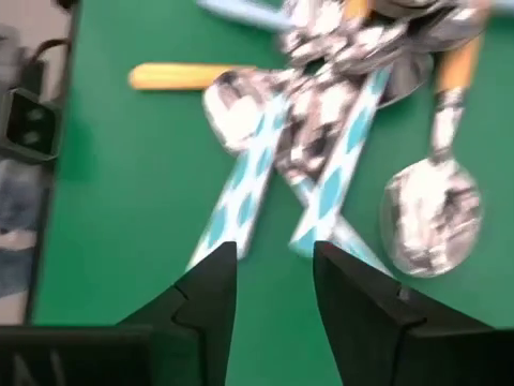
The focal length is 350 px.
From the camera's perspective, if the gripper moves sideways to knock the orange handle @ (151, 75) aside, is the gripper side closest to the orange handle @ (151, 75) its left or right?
left
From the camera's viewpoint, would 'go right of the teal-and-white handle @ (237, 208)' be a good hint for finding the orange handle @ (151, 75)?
no
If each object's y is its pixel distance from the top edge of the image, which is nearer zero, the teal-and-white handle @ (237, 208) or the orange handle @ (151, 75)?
the orange handle
